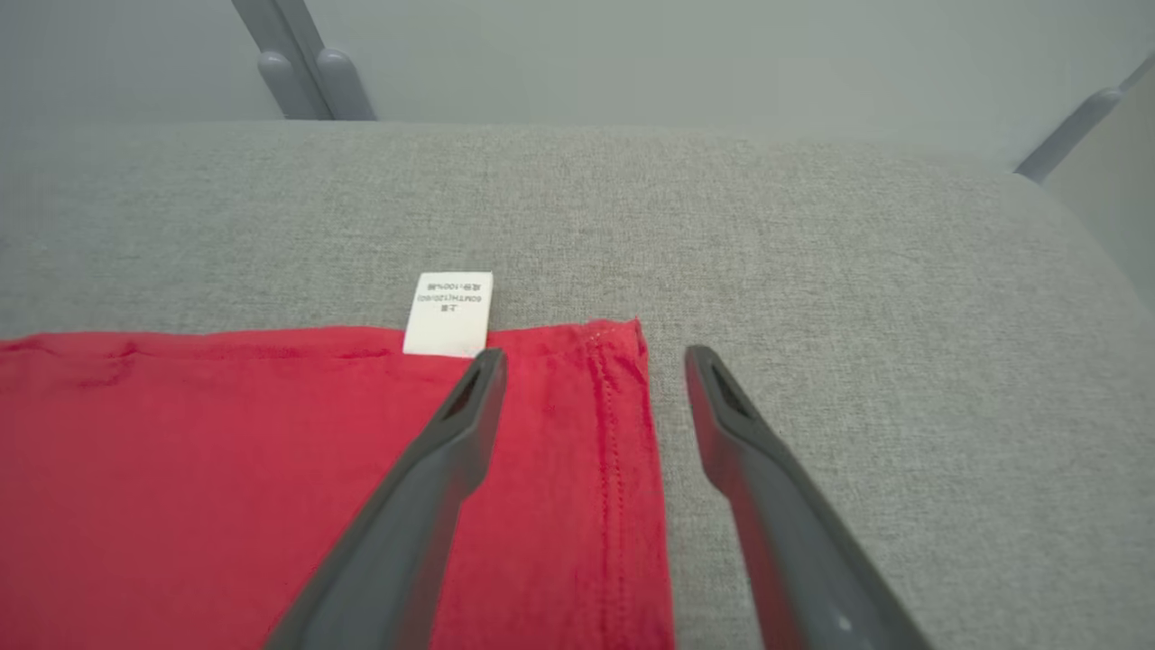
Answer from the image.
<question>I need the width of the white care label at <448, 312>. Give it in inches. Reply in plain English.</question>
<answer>Best guess: 1.0 inches.</answer>
